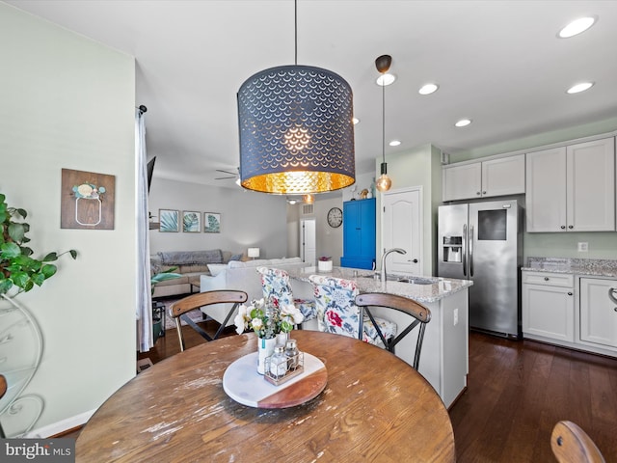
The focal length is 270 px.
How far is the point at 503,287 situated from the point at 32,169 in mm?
4652

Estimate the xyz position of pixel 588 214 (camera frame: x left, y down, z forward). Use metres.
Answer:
(-3.23, -0.19, 3.06)

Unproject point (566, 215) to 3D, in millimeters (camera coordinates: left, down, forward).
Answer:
(-3110, -192, 3199)

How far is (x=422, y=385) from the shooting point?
1017 millimetres

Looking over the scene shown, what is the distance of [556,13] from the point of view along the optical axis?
5.37 feet

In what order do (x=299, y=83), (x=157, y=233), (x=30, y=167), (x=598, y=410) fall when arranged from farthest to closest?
(x=157, y=233) > (x=598, y=410) > (x=30, y=167) > (x=299, y=83)

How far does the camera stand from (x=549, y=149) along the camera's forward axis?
3.28m

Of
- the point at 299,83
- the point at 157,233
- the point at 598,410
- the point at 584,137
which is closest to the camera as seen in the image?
the point at 299,83

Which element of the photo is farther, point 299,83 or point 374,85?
point 374,85

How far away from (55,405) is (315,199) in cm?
701

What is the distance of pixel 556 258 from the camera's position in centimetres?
345

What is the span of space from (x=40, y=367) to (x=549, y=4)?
3803mm

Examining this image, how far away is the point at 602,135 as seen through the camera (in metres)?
2.94

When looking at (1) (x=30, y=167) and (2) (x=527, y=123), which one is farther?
(2) (x=527, y=123)

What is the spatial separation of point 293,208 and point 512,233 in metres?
6.78

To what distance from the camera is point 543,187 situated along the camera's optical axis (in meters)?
3.34

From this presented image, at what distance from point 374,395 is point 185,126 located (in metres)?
3.54

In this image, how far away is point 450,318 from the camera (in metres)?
2.04

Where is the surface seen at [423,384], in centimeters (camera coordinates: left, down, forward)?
(-44, 59, 102)

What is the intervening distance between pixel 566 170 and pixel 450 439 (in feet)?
12.6

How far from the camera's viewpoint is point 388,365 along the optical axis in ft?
3.86

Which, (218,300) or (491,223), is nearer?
(218,300)

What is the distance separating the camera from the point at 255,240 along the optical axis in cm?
810
